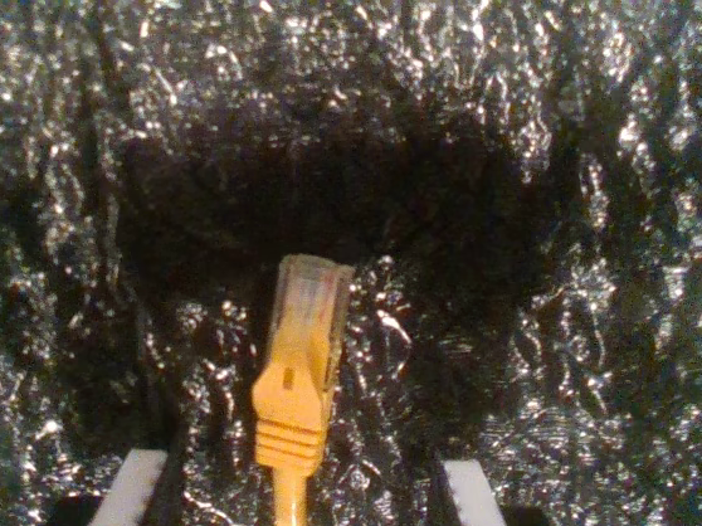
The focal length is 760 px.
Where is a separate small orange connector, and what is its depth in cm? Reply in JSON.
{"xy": [292, 393], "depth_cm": 13.0}
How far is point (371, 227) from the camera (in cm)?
13.0
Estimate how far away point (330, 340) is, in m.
0.130
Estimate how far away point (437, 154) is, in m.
0.126
